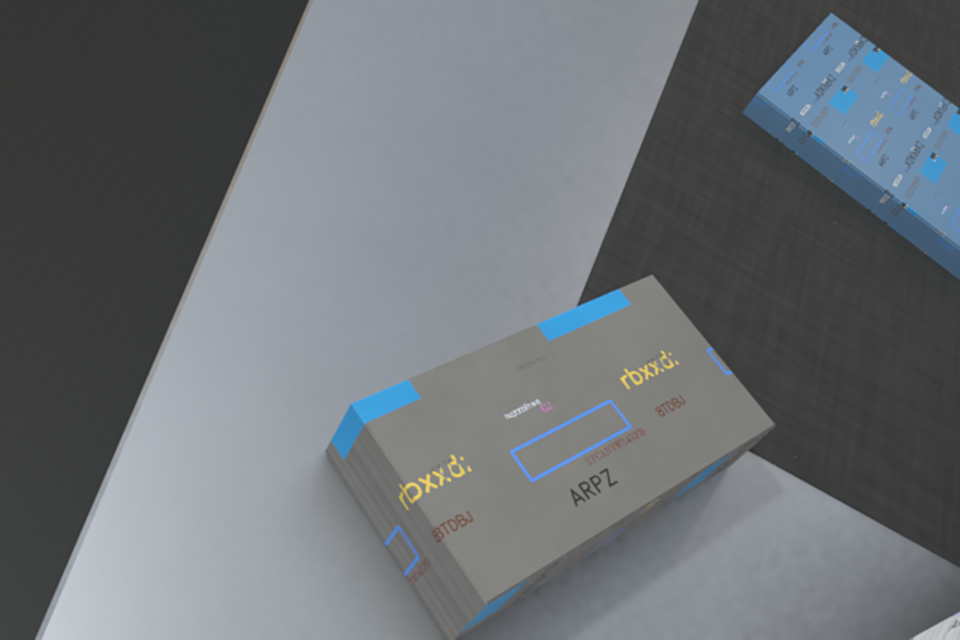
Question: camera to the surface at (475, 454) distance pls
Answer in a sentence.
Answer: I'd estimate 40.4 centimetres.

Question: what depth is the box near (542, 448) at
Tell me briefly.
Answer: Approximately 41.8 centimetres.

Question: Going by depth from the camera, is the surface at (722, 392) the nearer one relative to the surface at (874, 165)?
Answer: Yes

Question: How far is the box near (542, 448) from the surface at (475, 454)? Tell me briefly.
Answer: Just about 2.8 centimetres.

